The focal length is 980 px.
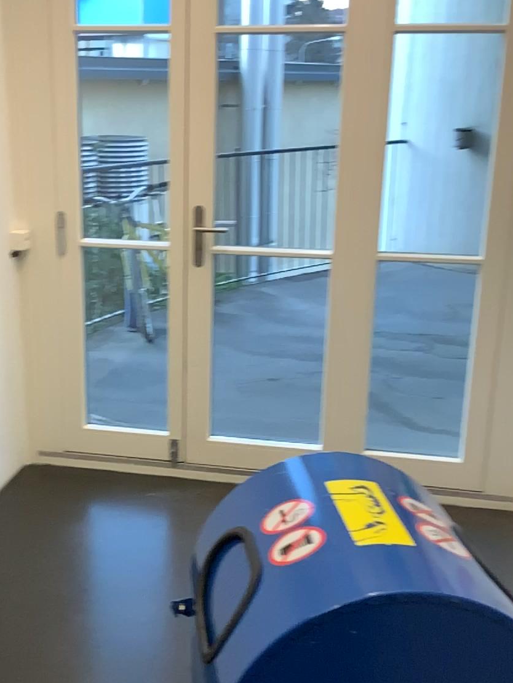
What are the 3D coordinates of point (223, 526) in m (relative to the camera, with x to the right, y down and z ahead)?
(-0.04, 0.23, 1.20)

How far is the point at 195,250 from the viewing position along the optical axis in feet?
12.3

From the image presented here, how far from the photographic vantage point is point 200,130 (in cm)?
363

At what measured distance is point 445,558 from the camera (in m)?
1.03

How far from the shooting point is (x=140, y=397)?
165 inches

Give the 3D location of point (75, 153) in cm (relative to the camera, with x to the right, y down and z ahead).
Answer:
(-71, -74, 384)

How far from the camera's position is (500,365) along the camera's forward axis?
366 centimetres

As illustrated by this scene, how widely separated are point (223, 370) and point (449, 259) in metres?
1.36

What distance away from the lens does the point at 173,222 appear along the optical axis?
12.2 ft

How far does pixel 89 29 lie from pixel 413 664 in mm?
3283

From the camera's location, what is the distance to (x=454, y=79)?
350 cm

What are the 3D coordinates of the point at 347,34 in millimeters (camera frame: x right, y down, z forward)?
(314, -1067, 3481)

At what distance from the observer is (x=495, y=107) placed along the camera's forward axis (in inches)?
137

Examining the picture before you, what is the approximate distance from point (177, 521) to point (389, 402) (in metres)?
1.42

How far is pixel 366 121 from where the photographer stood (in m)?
3.47
